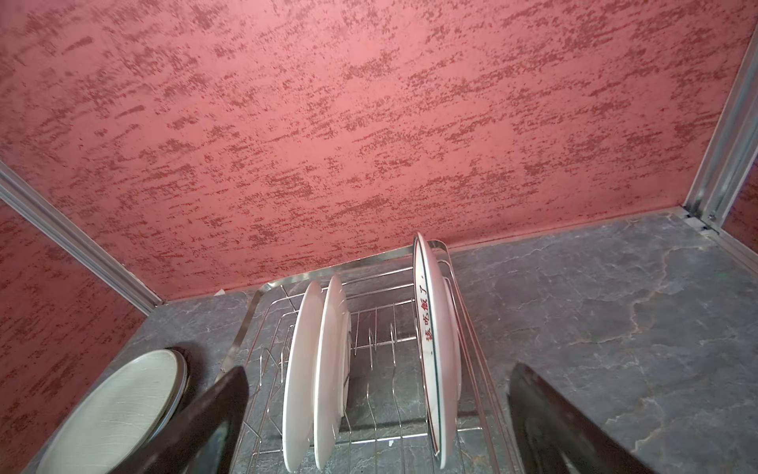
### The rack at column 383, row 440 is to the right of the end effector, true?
Yes

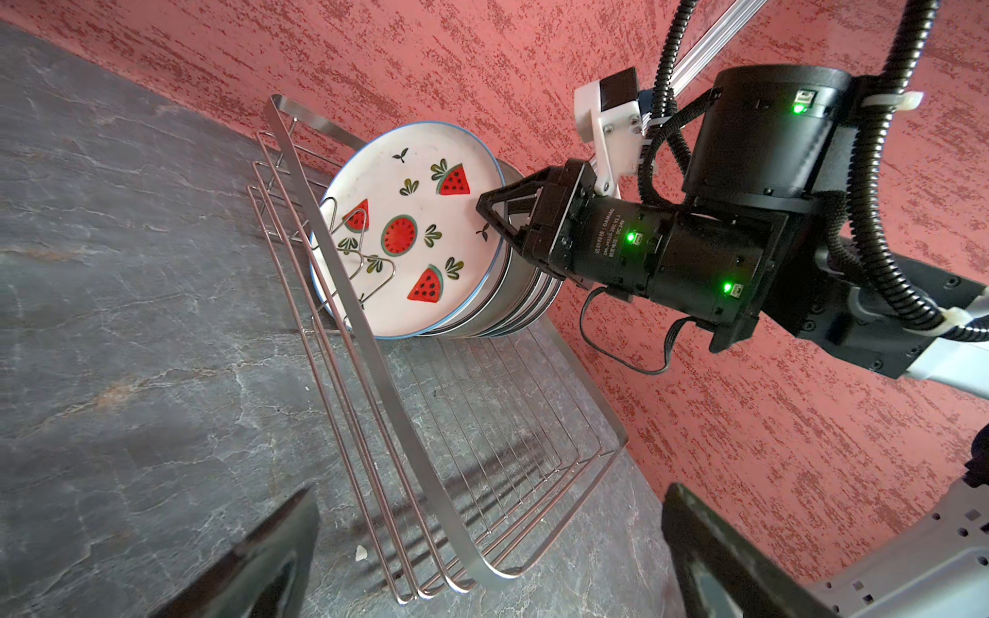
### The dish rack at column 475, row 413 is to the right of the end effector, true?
No

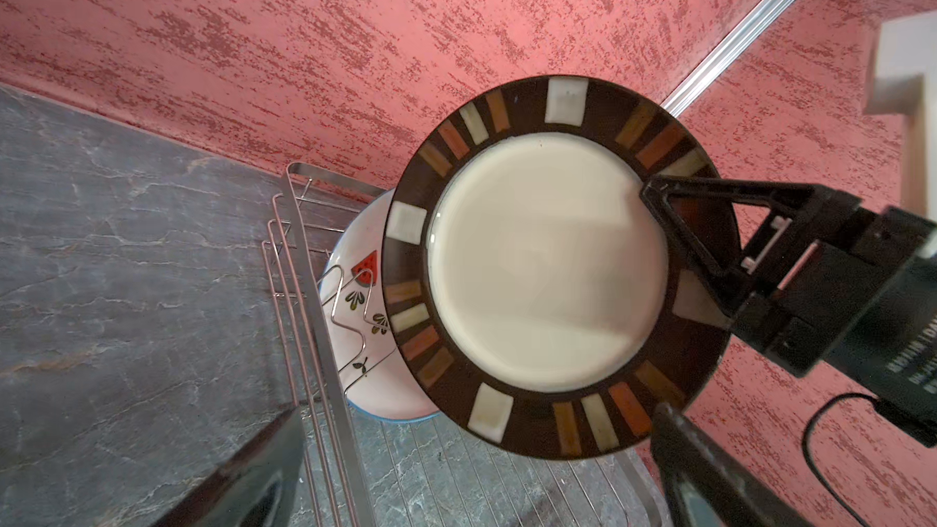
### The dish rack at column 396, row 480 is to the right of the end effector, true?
No

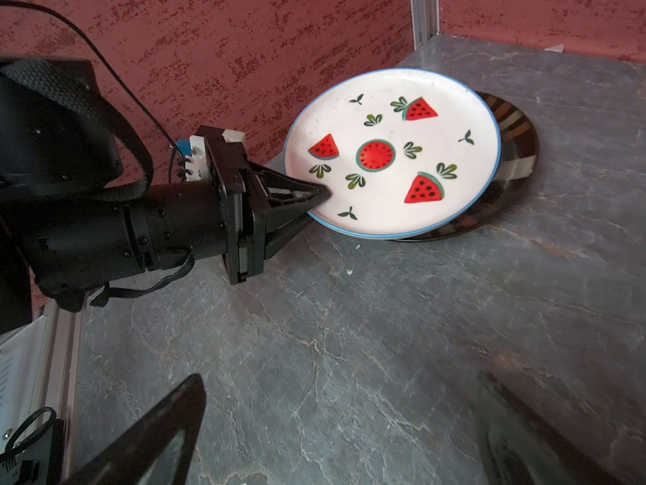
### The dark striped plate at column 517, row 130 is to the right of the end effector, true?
Yes

